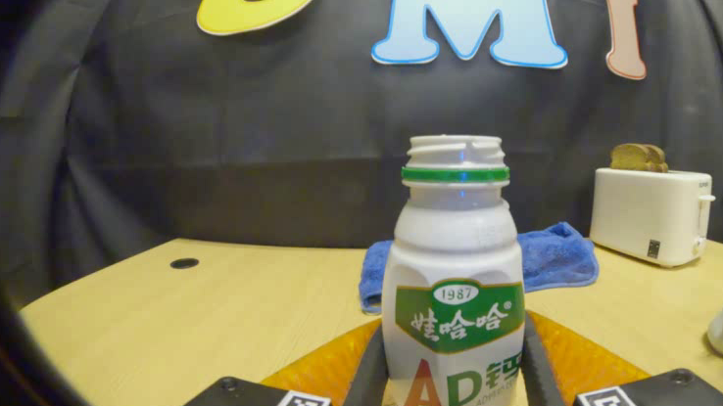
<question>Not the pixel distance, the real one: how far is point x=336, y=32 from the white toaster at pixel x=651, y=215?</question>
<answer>Measured point to point, point x=336, y=32 and the white toaster at pixel x=651, y=215 are 27.8 in apart.</answer>
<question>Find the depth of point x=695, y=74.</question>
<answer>The camera is separated from point x=695, y=74 by 16.3 in.</answer>
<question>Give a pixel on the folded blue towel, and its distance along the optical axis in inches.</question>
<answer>x=555, y=261, 15.4 in</answer>
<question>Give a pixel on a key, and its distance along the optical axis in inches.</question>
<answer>I don't see the key anywhere in the frame.</answer>
